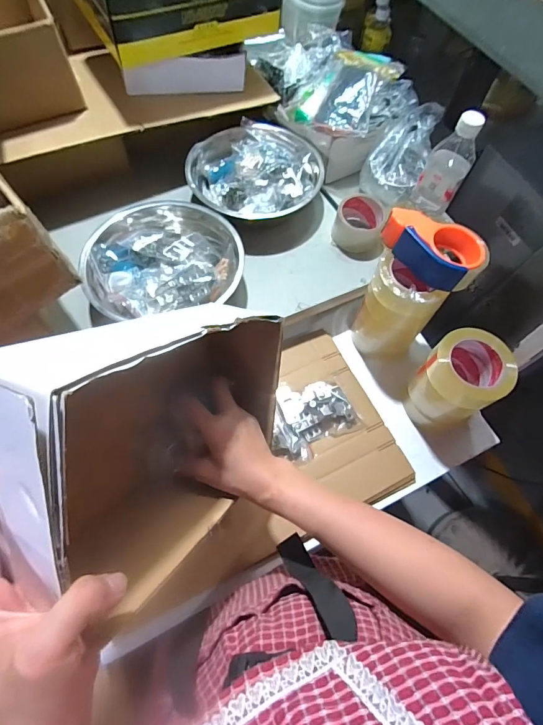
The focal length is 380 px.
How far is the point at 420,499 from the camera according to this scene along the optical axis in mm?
1268

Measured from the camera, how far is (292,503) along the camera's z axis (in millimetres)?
396

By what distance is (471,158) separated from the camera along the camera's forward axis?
57.8 centimetres

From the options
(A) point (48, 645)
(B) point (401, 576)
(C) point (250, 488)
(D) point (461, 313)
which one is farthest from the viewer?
(D) point (461, 313)

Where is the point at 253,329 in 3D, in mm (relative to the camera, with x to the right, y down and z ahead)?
(-21, -38, 442)

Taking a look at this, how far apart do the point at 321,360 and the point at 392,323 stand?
0.14 m

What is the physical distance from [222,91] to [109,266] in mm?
415

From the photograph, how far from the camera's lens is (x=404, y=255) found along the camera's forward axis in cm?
56.3

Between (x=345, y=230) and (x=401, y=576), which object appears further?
(x=345, y=230)

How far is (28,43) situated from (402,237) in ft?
2.02

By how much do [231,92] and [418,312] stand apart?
55.7 centimetres

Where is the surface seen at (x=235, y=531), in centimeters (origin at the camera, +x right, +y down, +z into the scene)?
(-5.5, 25.5, 57.2)

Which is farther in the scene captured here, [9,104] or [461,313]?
[461,313]

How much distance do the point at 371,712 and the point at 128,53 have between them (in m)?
0.85

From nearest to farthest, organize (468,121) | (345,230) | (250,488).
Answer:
1. (250,488)
2. (468,121)
3. (345,230)

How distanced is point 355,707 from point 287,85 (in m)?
0.98

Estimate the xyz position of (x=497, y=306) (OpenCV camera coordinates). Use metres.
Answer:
(0.543, -0.134, 0.910)

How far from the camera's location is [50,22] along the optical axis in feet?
1.82

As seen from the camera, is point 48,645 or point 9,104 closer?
point 48,645

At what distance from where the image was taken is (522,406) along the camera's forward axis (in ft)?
4.14

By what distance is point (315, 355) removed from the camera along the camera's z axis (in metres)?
0.70

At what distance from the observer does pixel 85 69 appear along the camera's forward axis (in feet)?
2.28

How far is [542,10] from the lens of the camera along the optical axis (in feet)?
1.57
